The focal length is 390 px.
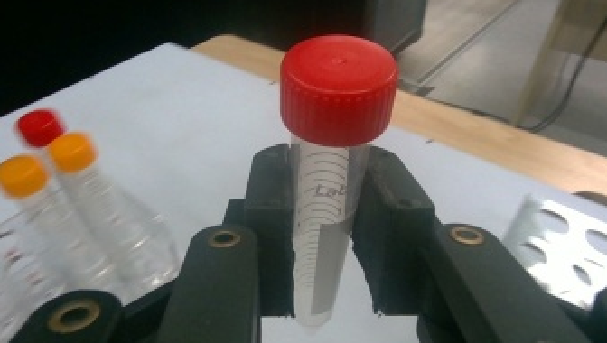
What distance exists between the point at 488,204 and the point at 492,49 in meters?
2.06

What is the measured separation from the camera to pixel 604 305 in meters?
0.06

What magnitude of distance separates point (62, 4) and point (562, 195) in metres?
1.16

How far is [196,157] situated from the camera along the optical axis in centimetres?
37.4

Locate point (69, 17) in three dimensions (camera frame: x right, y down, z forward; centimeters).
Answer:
(-61.8, -40.8, 102.7)

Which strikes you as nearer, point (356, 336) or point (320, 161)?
point (320, 161)

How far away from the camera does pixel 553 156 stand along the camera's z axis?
1.307 feet

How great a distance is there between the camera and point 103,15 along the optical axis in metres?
1.11

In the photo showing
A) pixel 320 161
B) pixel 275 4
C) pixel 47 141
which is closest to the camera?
pixel 320 161

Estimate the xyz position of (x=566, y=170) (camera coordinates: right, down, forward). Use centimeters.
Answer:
(25.4, -0.1, 38.3)

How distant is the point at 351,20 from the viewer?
1441 mm

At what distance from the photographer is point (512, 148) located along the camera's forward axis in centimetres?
40.9

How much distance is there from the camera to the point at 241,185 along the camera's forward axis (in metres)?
0.34

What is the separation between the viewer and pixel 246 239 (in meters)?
0.07

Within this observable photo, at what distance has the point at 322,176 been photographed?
2.84 inches

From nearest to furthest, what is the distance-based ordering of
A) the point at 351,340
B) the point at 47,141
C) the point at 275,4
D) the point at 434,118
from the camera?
the point at 47,141 → the point at 351,340 → the point at 434,118 → the point at 275,4

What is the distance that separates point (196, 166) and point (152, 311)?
307 millimetres

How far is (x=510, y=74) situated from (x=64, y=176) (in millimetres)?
2073

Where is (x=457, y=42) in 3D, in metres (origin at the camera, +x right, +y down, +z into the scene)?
(0.834, -0.697, 2.154)

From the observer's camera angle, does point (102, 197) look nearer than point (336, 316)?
Yes

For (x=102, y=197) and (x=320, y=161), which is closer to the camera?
(x=320, y=161)

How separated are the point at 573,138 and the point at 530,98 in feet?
0.81

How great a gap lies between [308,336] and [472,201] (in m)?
0.18
